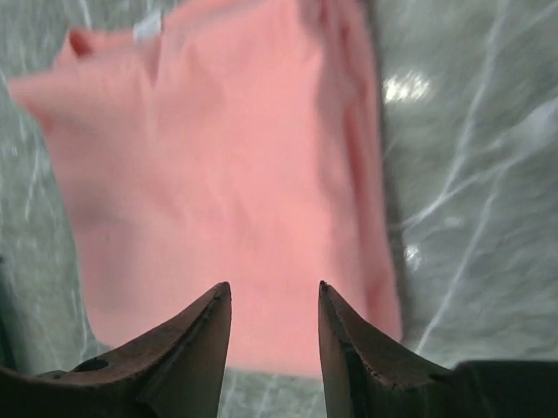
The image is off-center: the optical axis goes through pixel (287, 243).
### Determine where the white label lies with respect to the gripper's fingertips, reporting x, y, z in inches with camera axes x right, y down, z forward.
(-3.1, -6.0, 3.9)

